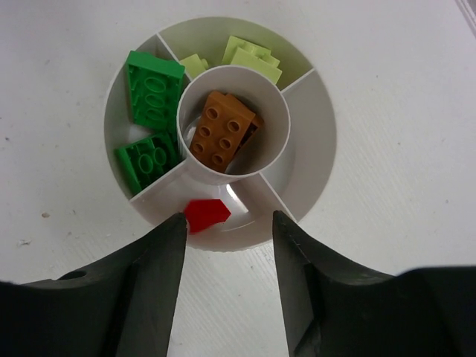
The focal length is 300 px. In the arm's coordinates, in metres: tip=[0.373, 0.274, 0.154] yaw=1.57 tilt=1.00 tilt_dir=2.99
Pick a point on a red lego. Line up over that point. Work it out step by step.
Red lego: pixel (204, 213)
Spot straight below the gripper: (208, 216)
Gap right in the image ≈ -0.004 m
Gap up in the image ≈ 0.002 m
Image right, in the arm's axes = (cos(yaw), sin(yaw)) = (cos(1.57), sin(1.57)) = (0.001, 1.000)
Image up, in the arm's axes = (-sin(yaw), cos(yaw)) = (-1.000, 0.001)
Move = gap right * image right + gap up * image up = -0.004 * (0.001, 1.000) + 0.002 * (-1.000, 0.001) = (-0.002, -0.004) m
New position = tip + move = (0.373, 0.274) + (-0.002, -0.004) = (0.371, 0.270) m
Length of the move = sqrt((-0.002)^2 + (-0.004)^2) = 0.004 m
Already lined up (within 0.02 m)? 0.004 < 0.02, so yes
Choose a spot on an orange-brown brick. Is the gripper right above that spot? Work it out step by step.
Orange-brown brick: pixel (225, 120)
Spot straight below the gripper: (208, 216)
Gap right in the image ≈ 0.004 m
Gap up in the image ≈ 0.062 m
Image right, in the arm's axes = (cos(yaw), sin(yaw)) = (cos(1.57), sin(1.57)) = (0.001, 1.000)
Image up, in the arm's axes = (-sin(yaw), cos(yaw)) = (-1.000, 0.001)
Move = gap right * image right + gap up * image up = 0.004 * (0.001, 1.000) + 0.062 * (-1.000, 0.001) = (-0.062, 0.004) m
New position = tip + move = (0.373, 0.274) + (-0.062, 0.004) = (0.311, 0.278) m
Length of the move = sqrt((-0.062)^2 + 0.004^2) = 0.062 m
Lined up (within 0.02 m)? 0.062 >= 0.02, so no
